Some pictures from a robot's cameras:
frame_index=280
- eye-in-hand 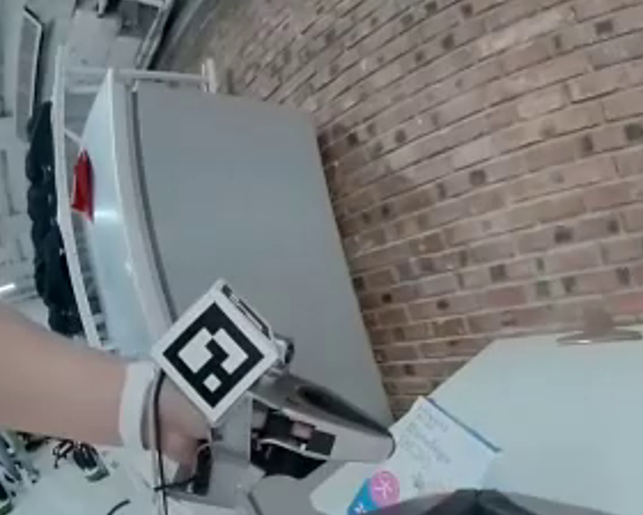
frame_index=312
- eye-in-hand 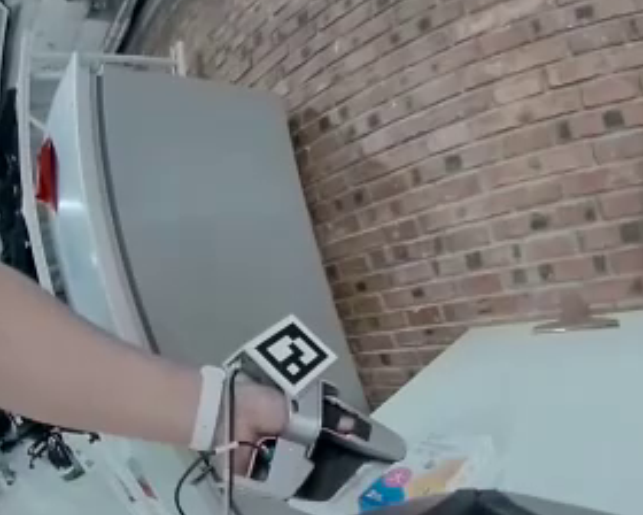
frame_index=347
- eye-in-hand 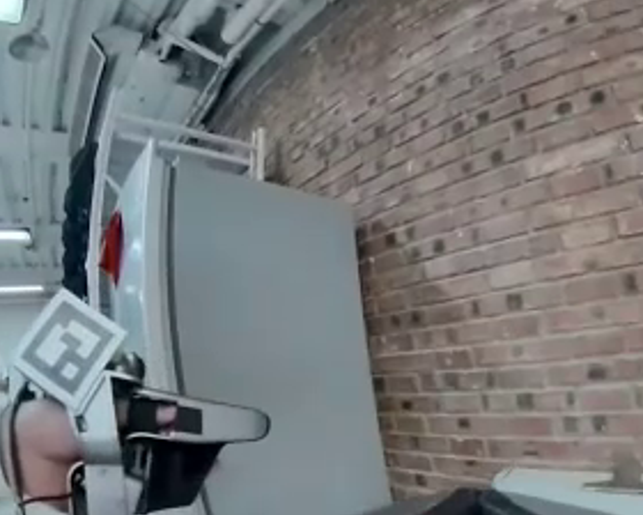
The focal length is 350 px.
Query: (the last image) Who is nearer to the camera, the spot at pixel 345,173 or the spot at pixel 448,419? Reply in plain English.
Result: Comparing the spot at pixel 345,173 with the spot at pixel 448,419, the nearer to the camera is the spot at pixel 448,419.
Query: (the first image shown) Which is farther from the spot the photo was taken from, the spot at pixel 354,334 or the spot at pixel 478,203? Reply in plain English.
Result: Of the spot at pixel 354,334 and the spot at pixel 478,203, the camera is farther from the spot at pixel 354,334.
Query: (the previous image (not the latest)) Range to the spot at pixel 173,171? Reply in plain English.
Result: The distance from the camera to the spot at pixel 173,171 is 78.8 centimeters.
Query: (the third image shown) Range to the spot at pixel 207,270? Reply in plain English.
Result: Relative to the camera, the spot at pixel 207,270 sits at a depth of 75.2 centimeters.
